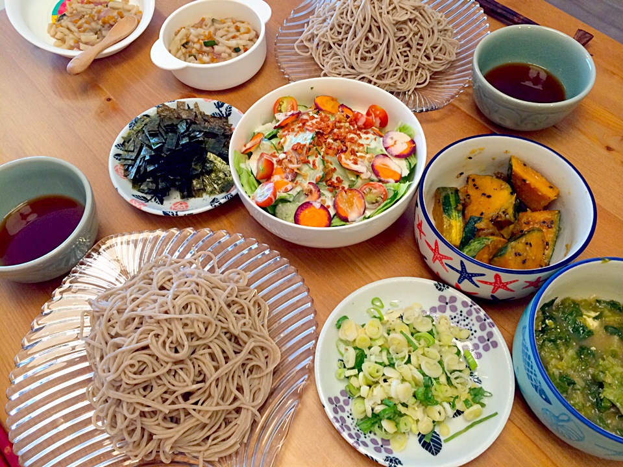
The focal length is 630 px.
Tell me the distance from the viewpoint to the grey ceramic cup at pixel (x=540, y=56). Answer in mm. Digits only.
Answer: 674
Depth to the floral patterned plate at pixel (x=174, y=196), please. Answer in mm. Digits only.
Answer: 633
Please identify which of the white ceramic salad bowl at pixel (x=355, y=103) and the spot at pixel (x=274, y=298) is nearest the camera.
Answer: spot at pixel (x=274, y=298)
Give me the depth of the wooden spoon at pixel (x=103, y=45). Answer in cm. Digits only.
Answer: 72.5
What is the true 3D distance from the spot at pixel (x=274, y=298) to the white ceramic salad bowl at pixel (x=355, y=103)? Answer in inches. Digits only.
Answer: 9.1
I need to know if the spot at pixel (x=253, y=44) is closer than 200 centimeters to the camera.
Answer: Yes
